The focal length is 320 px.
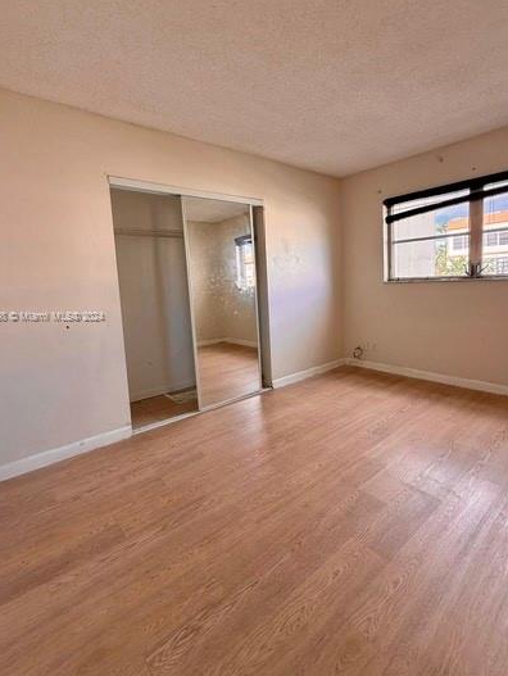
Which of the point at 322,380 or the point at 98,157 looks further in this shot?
the point at 322,380

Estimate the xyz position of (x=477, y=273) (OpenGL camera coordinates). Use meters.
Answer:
(2.34, 0.68, -3.25)

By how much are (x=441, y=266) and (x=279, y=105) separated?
8.07 feet

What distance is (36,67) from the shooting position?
189cm

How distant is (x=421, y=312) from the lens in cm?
376

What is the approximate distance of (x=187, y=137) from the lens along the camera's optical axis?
2908 mm

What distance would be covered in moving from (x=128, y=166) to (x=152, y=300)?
1.56m

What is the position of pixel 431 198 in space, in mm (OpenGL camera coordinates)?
(2016, 1594, -3496)

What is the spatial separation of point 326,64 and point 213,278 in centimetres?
213

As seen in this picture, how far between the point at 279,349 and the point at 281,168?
2.14 metres

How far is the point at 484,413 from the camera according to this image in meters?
2.85

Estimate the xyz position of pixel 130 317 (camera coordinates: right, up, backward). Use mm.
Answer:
(-1395, 251, -3706)

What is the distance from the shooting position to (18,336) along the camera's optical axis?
7.63 ft

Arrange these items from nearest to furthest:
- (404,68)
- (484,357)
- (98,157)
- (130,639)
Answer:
(130,639)
(404,68)
(98,157)
(484,357)

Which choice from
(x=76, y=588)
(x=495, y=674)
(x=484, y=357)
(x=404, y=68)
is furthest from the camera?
(x=484, y=357)

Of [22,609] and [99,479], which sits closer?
[22,609]

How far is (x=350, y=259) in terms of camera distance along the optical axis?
4.42 metres

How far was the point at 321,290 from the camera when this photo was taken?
14.1 ft

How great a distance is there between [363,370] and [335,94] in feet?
10.5

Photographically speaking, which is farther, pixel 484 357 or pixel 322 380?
pixel 322 380

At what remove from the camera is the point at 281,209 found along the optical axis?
3721 millimetres

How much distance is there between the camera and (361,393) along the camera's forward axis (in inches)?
139

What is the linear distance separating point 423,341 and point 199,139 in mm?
3284
